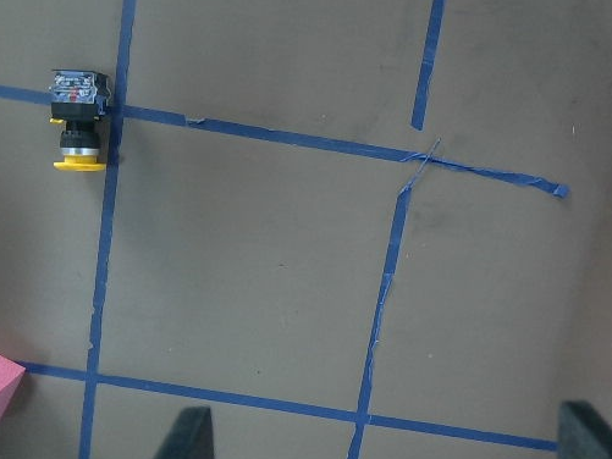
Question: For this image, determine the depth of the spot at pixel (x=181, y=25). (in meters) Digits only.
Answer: 0.452

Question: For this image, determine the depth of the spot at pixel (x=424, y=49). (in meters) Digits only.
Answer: 0.444

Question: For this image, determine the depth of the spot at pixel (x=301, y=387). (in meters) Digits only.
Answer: 0.509

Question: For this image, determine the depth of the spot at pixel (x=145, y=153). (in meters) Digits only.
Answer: 0.475

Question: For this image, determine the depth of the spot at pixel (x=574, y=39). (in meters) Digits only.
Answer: 0.436

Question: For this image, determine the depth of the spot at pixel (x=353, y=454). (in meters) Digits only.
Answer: 0.520

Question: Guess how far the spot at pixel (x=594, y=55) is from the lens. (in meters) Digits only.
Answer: 0.437

